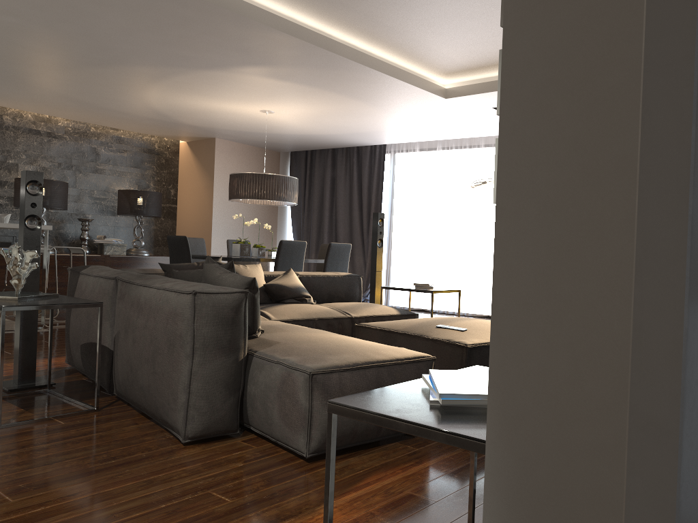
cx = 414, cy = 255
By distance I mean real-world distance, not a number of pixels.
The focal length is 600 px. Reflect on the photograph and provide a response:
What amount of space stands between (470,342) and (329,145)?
21.2 ft

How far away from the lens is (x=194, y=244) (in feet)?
24.4

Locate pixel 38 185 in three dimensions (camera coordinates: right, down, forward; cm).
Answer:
(-223, -41, 355)

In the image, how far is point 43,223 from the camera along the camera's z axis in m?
7.76

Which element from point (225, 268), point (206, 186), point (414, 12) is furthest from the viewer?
point (206, 186)

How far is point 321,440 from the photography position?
2.47 m

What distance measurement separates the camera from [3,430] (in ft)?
8.93

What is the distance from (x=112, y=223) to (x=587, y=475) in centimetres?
938

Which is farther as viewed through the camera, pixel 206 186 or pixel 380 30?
pixel 206 186

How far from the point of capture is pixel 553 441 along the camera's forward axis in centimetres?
71

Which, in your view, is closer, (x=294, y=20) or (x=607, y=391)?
(x=607, y=391)

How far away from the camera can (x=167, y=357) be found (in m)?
2.69

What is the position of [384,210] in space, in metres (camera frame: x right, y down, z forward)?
(-0.48, -0.73, 9.56)

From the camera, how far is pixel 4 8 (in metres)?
4.26

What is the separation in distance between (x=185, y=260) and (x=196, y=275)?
309cm

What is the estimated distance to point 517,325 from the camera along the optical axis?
754 mm

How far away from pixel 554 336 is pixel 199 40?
4814 mm

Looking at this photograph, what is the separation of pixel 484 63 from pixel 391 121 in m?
2.02

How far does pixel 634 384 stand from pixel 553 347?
373mm

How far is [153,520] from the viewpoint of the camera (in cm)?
190

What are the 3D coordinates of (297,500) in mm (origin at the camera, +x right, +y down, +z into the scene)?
(-411, 855, 2094)

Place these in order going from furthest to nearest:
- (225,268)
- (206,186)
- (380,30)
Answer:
(206,186) → (380,30) → (225,268)

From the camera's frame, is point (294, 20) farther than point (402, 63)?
No
